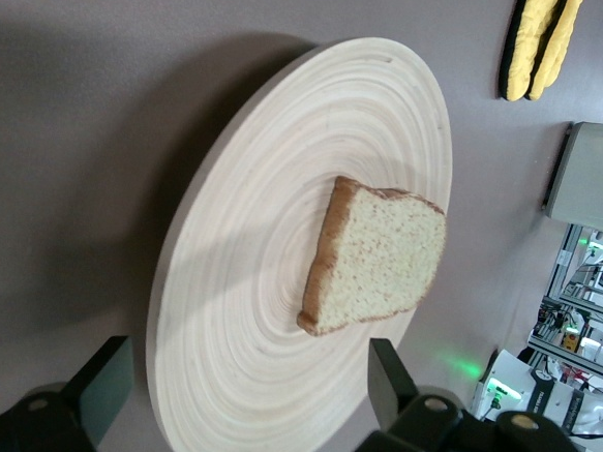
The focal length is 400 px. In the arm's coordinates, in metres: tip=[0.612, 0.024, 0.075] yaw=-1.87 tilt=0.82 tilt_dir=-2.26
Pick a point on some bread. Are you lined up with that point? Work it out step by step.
Bread: at (381, 242)
Where the gripper would land if lowered straight down: (185, 314)
Offset right in the image ≈ 0.173 m
Offset up in the image ≈ -0.021 m, after correcting for the viewing angle (in raw pixels, the point is above the landing spot)
Image right, in the arm's axes = (cos(yaw), sin(yaw)) = (cos(-1.87), sin(-1.87)) = (-0.295, -0.956)
Image up, in the arm's axes = (-sin(yaw), cos(yaw)) = (0.956, -0.295)
Move = offset right × image right + offset up × image up = 0.173 × (-0.295, -0.956) + (-0.021) × (0.956, -0.295) = (-0.071, -0.159) m
Target = tip + move = (0.612, 0.024) + (-0.071, -0.159) = (0.541, -0.135) m
Distance to move = √((-0.071)² + (-0.159)²) = 0.174 m
Lined up (within 0.02 m)? 0.174 ≥ 0.02, so no
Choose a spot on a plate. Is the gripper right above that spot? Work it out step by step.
Plate: at (241, 382)
Where the gripper would land if lowered straight down: (185, 314)
Offset right in the image ≈ 0.043 m
Offset up in the image ≈ -0.082 m
Image right, in the arm's axes = (cos(yaw), sin(yaw)) = (cos(-1.87), sin(-1.87)) = (-0.295, -0.956)
Image up, in the arm's axes = (-sin(yaw), cos(yaw)) = (0.956, -0.295)
Move = offset right × image right + offset up × image up = 0.043 × (-0.295, -0.956) + (-0.082) × (0.956, -0.295) = (-0.091, -0.017) m
Target = tip + move = (0.612, 0.024) + (-0.091, -0.017) = (0.521, 0.007) m
Distance to move = √((-0.091)² + (-0.017)²) = 0.093 m
Lined up (within 0.02 m)? 0.093 ≥ 0.02, so no
